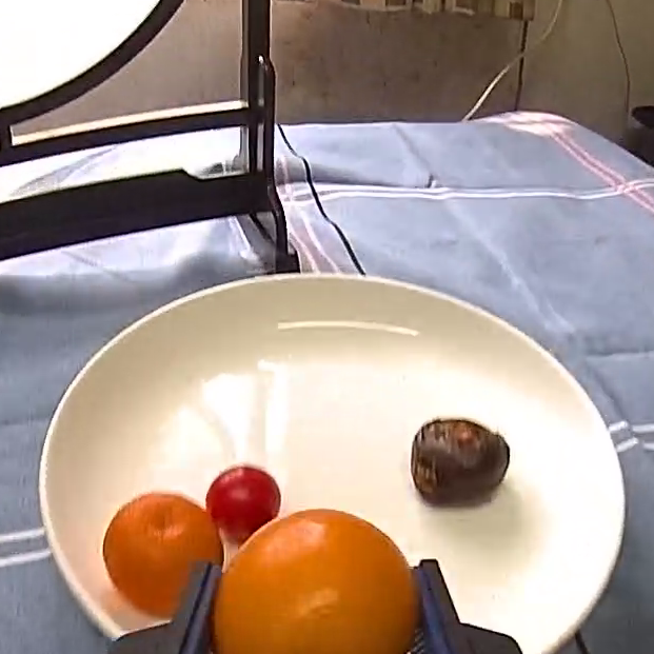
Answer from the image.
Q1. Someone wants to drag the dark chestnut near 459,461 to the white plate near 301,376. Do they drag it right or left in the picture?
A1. Left.

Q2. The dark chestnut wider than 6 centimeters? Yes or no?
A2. No.

